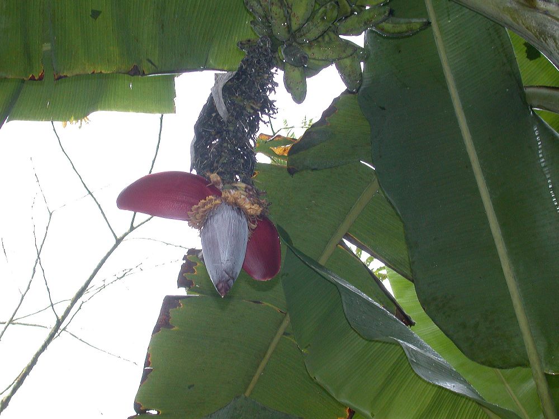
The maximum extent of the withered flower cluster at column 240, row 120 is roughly 0.23 m.
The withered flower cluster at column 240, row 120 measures 0.09 m across.
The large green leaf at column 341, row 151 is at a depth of 1.54 m.
